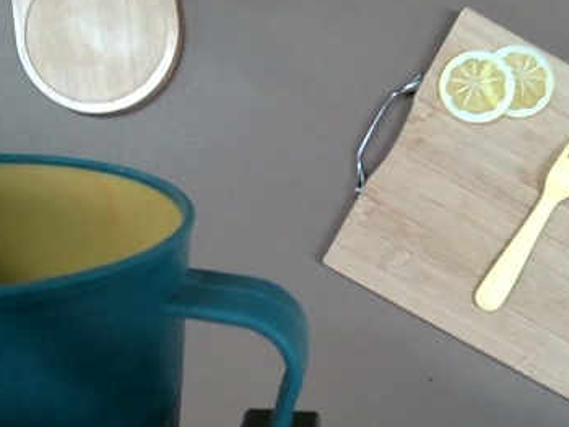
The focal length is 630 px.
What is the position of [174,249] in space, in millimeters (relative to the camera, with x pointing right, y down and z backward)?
(-19, 6, -110)

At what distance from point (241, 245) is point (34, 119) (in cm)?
20.5

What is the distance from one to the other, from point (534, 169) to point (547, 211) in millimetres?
36

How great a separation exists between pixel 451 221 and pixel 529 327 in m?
0.107

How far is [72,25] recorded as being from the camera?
0.536 m

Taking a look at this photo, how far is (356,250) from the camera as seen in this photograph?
1.664ft

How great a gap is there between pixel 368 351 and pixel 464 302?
0.089 metres

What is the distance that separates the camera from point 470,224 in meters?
0.501

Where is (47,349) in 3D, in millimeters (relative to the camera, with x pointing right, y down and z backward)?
(-35, 20, -95)

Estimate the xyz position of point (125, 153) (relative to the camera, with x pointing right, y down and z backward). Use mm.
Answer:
(-132, -50, -539)

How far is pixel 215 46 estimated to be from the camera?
0.538m

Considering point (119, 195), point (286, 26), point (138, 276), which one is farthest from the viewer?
point (286, 26)

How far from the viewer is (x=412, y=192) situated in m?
0.505

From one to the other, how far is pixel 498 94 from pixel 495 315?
17.7cm

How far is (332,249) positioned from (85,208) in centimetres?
37.2

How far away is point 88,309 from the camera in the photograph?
0.097m

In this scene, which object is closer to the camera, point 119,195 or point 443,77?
point 119,195

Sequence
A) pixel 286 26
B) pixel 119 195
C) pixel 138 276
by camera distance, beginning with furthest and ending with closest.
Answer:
pixel 286 26
pixel 119 195
pixel 138 276

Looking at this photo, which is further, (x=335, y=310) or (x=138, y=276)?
(x=335, y=310)

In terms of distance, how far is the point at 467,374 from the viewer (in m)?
0.514

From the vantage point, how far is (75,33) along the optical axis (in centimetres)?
53.6

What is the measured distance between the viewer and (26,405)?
0.315 ft
